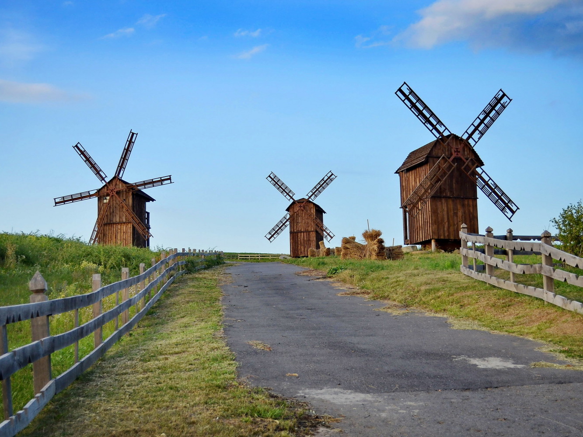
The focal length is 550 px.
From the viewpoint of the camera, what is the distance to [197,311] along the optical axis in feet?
44.2

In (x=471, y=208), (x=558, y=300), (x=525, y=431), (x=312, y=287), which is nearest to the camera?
(x=525, y=431)

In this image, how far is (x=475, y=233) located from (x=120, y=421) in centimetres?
3590

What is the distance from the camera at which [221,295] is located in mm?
16970

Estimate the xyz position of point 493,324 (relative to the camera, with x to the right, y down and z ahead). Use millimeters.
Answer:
(4017, 2115, 11091)

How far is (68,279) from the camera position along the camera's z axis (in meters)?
18.0

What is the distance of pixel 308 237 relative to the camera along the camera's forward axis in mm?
54374

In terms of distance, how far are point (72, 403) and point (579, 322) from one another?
8666 mm

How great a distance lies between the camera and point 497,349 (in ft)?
28.6

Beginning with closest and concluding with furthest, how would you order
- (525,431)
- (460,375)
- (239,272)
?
(525,431) → (460,375) → (239,272)

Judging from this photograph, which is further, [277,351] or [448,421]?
[277,351]

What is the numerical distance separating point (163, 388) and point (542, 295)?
8.89 m

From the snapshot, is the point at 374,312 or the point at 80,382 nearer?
the point at 80,382

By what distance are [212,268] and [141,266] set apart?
1641 cm

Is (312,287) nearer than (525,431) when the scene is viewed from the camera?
No

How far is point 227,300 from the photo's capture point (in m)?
15.7

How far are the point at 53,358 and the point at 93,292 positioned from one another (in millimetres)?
1961

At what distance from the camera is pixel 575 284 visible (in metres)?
10.5

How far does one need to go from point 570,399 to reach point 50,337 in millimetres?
5645

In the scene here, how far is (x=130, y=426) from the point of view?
16.4 ft

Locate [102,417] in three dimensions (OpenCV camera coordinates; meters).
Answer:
(-1.82, 1.92, 5.31)

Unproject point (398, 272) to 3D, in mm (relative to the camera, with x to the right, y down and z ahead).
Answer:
(3574, 1797, 18601)

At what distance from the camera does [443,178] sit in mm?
36275
